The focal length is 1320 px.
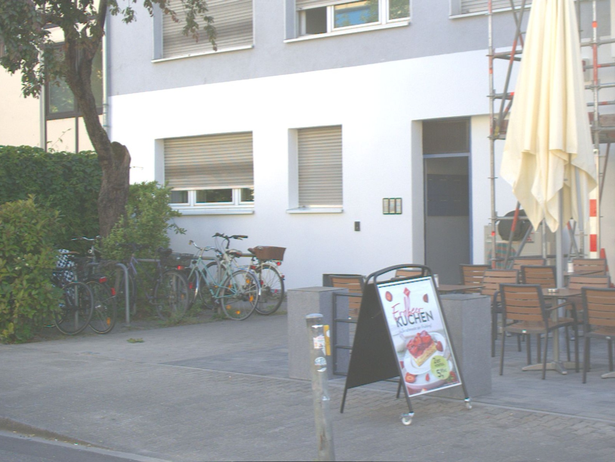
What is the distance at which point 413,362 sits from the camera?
1004 cm

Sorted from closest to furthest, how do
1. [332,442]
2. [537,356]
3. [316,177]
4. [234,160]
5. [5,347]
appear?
[332,442], [537,356], [5,347], [316,177], [234,160]

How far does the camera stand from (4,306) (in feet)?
50.5

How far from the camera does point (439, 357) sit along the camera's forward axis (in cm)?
1023

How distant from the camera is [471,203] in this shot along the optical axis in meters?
21.7

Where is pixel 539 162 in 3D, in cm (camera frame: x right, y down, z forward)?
(239, -70, 1354)

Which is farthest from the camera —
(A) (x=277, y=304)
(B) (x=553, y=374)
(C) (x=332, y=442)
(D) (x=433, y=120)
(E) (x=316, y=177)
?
(E) (x=316, y=177)

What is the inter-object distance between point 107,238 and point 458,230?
18.6 ft

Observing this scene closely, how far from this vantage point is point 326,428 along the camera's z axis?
10.1m

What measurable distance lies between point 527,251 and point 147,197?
7.01 meters

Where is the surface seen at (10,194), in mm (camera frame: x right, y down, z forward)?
(-4282, -526, 18934)

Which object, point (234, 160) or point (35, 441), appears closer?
point (35, 441)

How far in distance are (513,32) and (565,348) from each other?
6324 millimetres

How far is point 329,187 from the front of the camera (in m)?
22.0

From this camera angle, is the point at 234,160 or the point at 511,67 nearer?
the point at 511,67

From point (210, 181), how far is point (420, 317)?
1410cm

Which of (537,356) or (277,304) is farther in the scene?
(277,304)

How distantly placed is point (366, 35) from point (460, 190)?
2.94 m

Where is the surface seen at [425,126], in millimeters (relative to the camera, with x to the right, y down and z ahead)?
(1817, -1599, 20267)

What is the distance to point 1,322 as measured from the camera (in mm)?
15559

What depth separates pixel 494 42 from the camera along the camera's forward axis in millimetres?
19336

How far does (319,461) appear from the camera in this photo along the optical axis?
9.10 m

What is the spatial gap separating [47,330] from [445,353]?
7.01 metres
